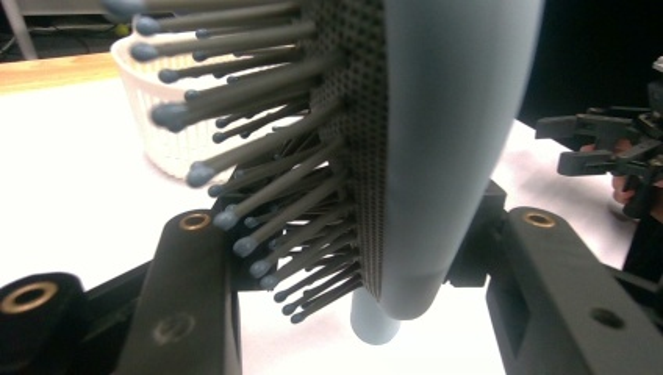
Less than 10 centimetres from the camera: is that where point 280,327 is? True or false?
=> False
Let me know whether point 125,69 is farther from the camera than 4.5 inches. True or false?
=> True
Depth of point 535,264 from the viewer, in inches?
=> Roughly 2.6 inches
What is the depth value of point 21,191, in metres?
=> Roughly 0.245 metres
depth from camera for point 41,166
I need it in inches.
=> Roughly 10.4 inches
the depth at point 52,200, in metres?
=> Roughly 0.245 metres
